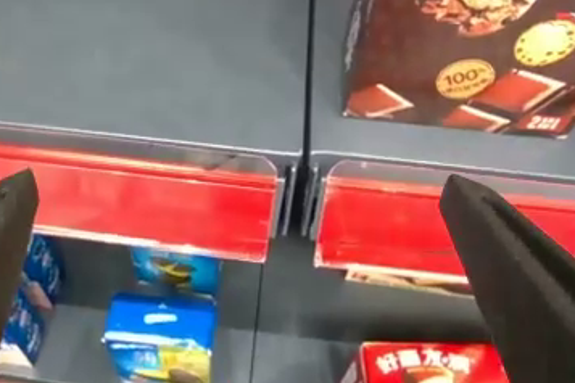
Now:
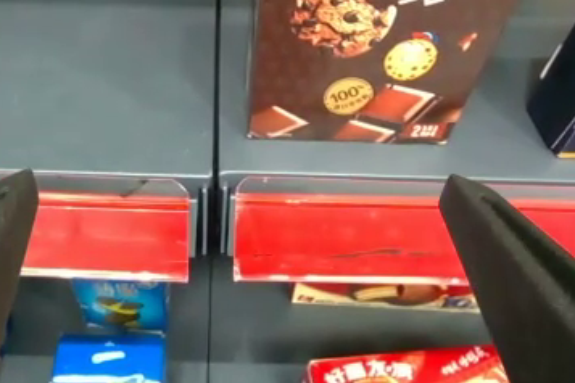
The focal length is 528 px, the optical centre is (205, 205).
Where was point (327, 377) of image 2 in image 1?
[380, 361]
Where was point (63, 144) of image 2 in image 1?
[147, 108]
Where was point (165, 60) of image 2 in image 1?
[255, 23]
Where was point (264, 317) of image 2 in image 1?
[318, 292]
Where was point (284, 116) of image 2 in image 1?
[388, 96]
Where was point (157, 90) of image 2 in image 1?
[246, 56]
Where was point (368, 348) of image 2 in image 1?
[420, 334]
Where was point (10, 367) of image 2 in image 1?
[63, 316]
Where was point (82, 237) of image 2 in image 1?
[161, 207]
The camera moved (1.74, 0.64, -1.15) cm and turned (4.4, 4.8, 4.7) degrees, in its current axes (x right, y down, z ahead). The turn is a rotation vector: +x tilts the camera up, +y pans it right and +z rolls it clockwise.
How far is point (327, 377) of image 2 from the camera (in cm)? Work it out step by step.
Match in image 1: (380, 361)
Lens distortion: small
Without the rotation = (380, 361) rotated by (-4.4, -4.8, -4.7) degrees = (350, 388)
Disparity in x = 350 − 327 = 23 px
Pixels from centre = 350 − 205 = 145 px
Depth = (focal length × move right − pixels from centre × move ahead) / disparity = (528 × 1.74 − 145 × (-1.15)) / 23 = (918.72 − (-166.75)) / 23 = 1085.47 / 23 = 47.2 cm
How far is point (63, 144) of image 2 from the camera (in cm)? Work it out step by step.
Match in image 1: (147, 108)
Lens distortion: small
Without the rotation = (147, 108) rotated by (-4.4, -4.8, -4.7) degrees = (96, 155)
Disparity in x = 96 − 63 = 33 px
Pixels from centre = 96 − 205 = -109 px
Depth = (focal length × move right − pixels from centre × move ahead) / disparity = (528 × 1.74 − (-109) × (-1.15)) / 33 = (918.72 − 125.35) / 33 = 793.37 / 33 = 24.0 cm
